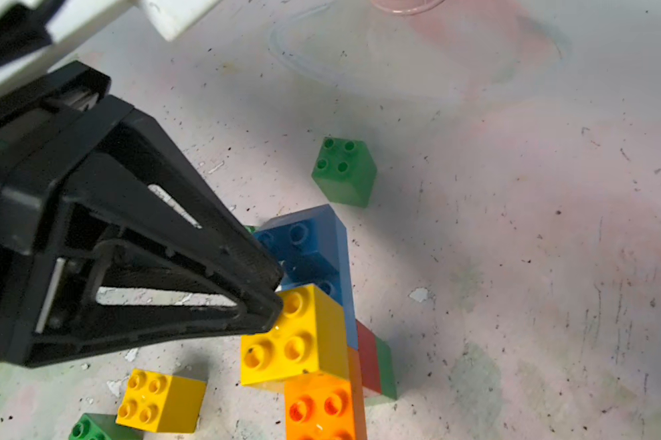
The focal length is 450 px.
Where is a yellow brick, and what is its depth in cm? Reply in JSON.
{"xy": [160, 407], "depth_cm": 28.2}
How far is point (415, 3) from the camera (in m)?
0.41
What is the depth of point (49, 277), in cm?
12.4
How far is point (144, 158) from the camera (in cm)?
15.8
